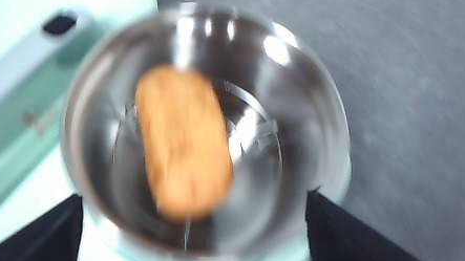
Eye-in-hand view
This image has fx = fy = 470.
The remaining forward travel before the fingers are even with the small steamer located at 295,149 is 16 centimetres.
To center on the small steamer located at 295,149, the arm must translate right.
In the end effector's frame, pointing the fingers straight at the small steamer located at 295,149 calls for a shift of 6 centimetres right and 7 centimetres down.
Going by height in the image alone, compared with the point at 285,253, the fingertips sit higher.
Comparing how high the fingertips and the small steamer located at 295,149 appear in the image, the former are lower.
